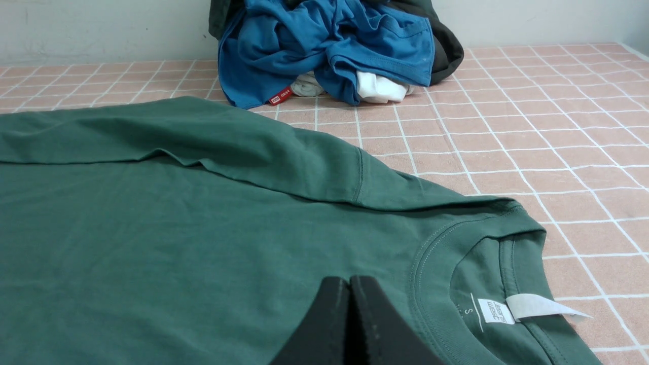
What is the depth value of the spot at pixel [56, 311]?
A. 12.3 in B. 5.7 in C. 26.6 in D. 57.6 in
A. 12.3 in
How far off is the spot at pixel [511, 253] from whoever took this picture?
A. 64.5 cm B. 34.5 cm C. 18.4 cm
B. 34.5 cm
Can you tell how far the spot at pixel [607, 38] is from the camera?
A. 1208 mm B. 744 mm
B. 744 mm
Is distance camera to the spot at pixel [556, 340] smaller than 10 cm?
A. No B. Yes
A. No
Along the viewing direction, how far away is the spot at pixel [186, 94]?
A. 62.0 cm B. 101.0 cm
A. 62.0 cm
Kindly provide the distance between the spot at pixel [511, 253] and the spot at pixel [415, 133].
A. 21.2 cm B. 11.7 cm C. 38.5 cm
A. 21.2 cm
